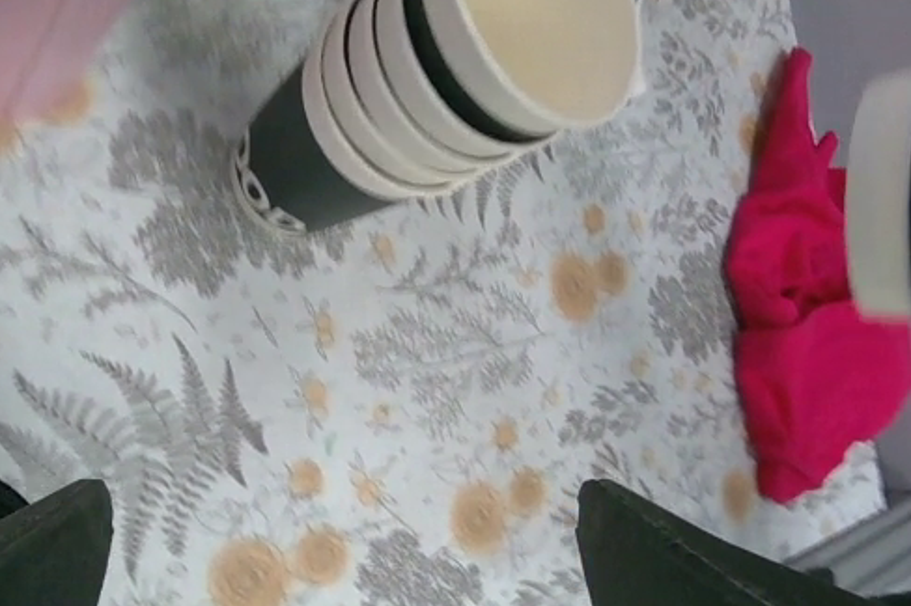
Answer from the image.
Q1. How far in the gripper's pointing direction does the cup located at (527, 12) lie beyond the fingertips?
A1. About 19.4 centimetres along the axis.

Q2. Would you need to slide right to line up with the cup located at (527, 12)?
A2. yes

